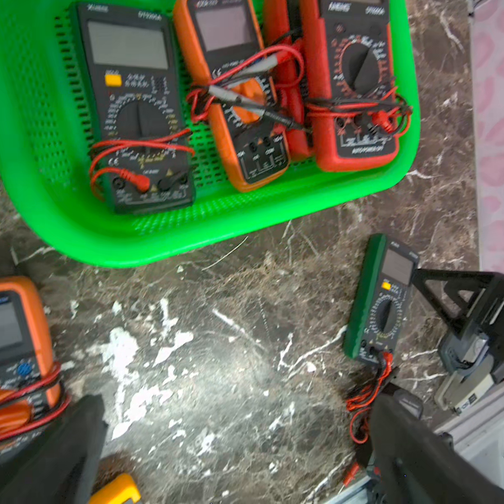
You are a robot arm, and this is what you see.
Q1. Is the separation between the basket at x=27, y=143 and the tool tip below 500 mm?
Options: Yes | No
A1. Yes

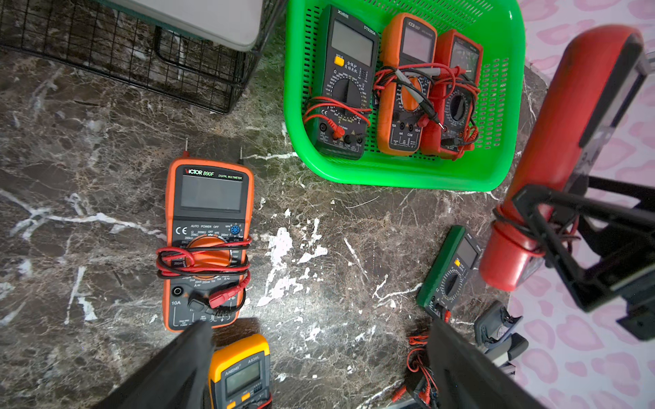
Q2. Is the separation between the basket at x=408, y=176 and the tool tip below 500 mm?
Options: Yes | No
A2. Yes

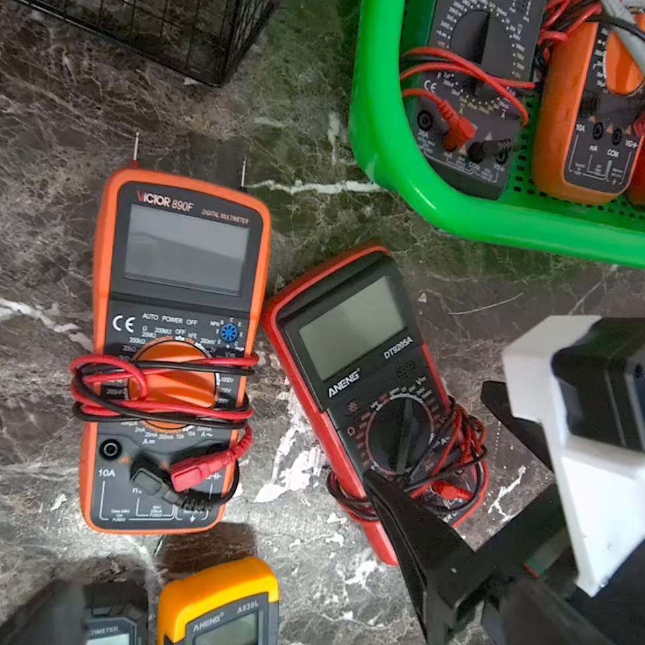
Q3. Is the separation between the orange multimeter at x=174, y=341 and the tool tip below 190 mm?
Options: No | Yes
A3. Yes

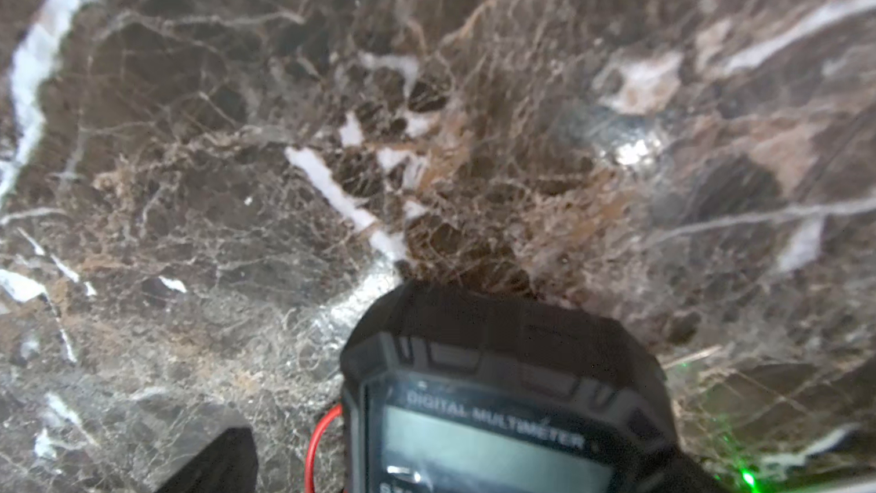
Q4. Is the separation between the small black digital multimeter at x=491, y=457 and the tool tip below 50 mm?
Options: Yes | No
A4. Yes

